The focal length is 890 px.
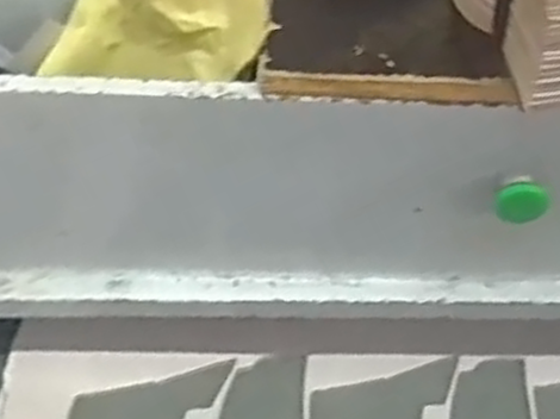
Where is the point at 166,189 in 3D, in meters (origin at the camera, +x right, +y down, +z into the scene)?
(-0.108, -0.021, 0.891)

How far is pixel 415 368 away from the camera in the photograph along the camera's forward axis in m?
0.781

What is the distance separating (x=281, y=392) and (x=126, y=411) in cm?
12.8

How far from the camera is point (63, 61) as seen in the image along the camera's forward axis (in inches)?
28.92

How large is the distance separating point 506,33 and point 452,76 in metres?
0.047

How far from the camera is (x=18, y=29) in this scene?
76.2 centimetres

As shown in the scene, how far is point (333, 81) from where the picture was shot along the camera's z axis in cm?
57.6

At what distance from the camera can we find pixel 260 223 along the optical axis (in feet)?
2.872

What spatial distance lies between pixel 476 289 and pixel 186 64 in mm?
298

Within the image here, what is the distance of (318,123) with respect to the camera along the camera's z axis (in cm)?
82.7

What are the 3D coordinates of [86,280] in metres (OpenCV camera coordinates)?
(-0.150, 0.054, 0.741)

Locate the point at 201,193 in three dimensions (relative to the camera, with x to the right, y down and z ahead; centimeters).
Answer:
(-7.3, -1.7, 88.0)

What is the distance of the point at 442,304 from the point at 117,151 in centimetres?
36.3

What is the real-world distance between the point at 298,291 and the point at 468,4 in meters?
0.270

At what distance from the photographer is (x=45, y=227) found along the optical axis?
0.941m

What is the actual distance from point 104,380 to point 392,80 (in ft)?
1.280

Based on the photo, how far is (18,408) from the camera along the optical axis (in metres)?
0.785

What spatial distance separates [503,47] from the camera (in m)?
0.571
